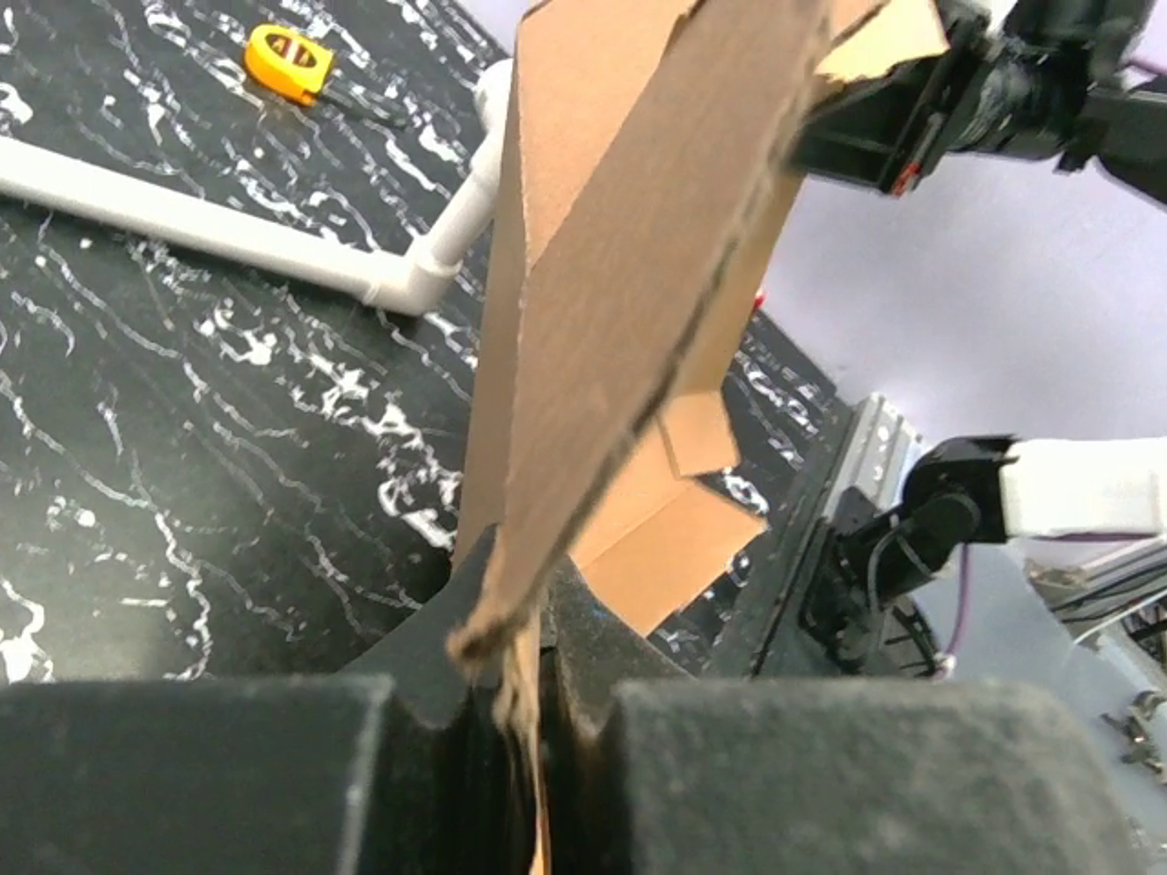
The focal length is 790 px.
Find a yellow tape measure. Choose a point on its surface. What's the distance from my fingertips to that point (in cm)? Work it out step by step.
Where the fingertips would meet: at (521, 539), depth ≈ 14.9 cm
Yellow tape measure: at (289, 62), depth ≈ 57.0 cm
Forward = object depth − fingertip depth = 57.0 − 14.9 = 42.1 cm
Right of the fingertips ≈ -17.6 cm
Down from the fingertips ≈ -29.6 cm
Total distance = √(forward² + right² + down²) = √(42.1² + (-17.6)² + (-29.6)²) = 54.4 cm
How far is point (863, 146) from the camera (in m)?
0.457
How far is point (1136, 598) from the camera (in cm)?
80.2
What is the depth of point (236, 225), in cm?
44.2
